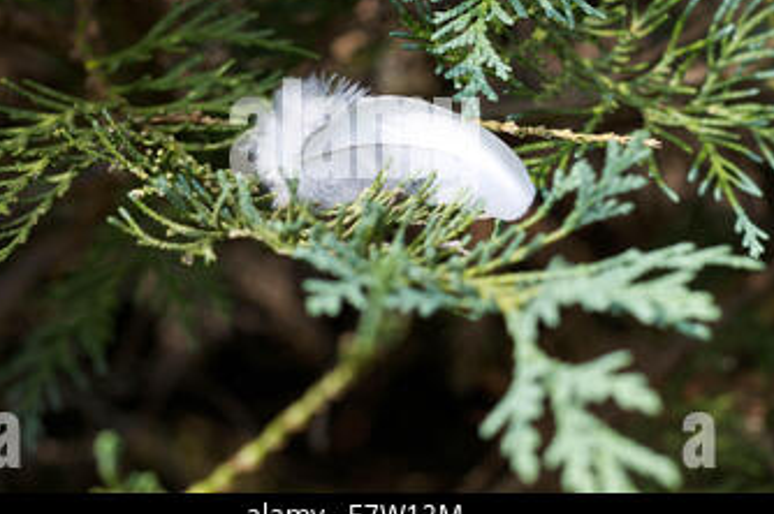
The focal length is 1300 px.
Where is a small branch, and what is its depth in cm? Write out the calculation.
Position in the image: (297, 413)
Endpoints: (188, 492), (402, 329)
Size in pixels = √((402 − 188)² + (492 − 329)²) = 269 px
True size ≈ 4.8 cm
Depth = focal length × true size ÷ size in pixels = 1300 × 4.8 ÷ 269 = 23.2 cm
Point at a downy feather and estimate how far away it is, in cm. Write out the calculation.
Position in the image: (385, 144)
Endpoints: (256, 128), (527, 174)
Size in pixels = √((527 − 256)² + (174 − 128)²) = 275 px
True size ≈ 5.0 cm
Depth = focal length × true size ÷ size in pixels = 1300 × 5.0 ÷ 275 = 23.6 cm
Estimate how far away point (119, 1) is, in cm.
30.2
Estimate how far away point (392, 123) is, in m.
0.235
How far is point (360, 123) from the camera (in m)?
0.239
